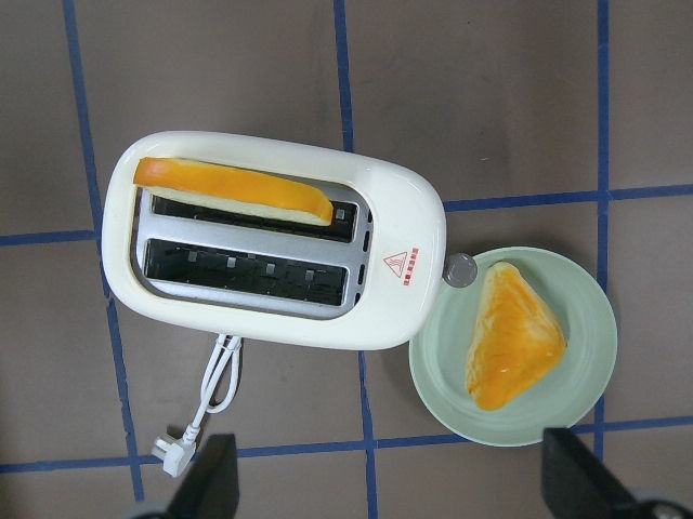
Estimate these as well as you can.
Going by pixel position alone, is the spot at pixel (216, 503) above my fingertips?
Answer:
no
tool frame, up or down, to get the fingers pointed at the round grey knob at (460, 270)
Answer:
up
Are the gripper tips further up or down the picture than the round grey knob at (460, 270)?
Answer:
down
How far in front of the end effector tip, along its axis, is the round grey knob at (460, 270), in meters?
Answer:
approx. 0.189 m
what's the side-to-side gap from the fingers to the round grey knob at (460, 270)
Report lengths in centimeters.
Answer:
right: 6.4 cm
